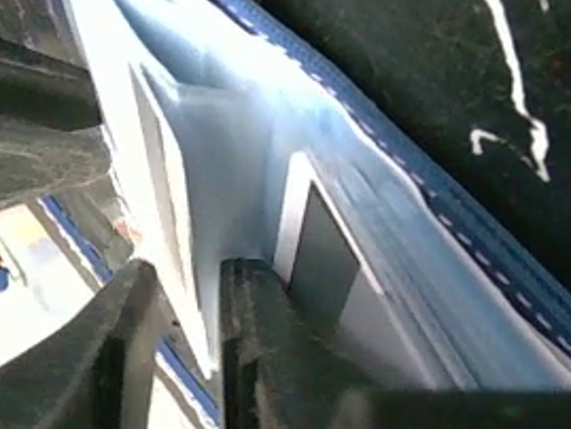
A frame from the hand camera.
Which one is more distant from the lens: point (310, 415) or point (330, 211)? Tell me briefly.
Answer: Point (330, 211), it's more distant.
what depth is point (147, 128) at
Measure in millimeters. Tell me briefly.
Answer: Maybe 138 millimeters.
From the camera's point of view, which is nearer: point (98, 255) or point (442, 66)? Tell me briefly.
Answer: Point (442, 66) is closest.
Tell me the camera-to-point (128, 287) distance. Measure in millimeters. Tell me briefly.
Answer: The depth is 122 millimeters.
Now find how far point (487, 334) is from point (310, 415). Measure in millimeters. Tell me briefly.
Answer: About 28 millimeters.
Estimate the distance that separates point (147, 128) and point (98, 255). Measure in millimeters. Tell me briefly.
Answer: approx 229 millimeters
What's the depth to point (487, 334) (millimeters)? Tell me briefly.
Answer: Maybe 95 millimeters.
